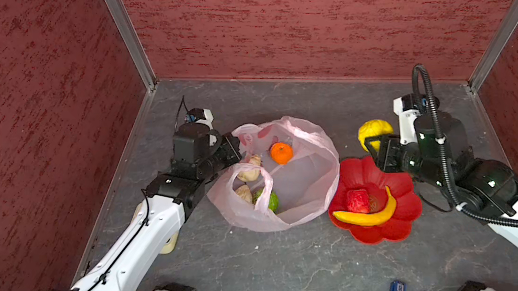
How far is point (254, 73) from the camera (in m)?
1.255
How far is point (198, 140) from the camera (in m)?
0.625
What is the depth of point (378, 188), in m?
0.967
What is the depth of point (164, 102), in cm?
118.0
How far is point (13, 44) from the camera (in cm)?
66.9
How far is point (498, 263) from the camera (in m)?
0.845
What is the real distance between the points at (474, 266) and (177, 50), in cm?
109.0
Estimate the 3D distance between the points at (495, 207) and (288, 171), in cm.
63.4
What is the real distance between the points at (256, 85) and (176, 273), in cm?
65.4
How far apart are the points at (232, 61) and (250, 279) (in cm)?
71.0
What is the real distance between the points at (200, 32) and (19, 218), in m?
0.682
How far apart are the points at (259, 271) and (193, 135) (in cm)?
41.6
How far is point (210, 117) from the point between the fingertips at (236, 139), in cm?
10.3
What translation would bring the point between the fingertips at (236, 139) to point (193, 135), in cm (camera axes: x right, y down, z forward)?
-3.9, -2.5, -22.3
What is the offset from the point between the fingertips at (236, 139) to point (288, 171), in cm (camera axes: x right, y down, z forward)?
12.1, 10.7, 17.5
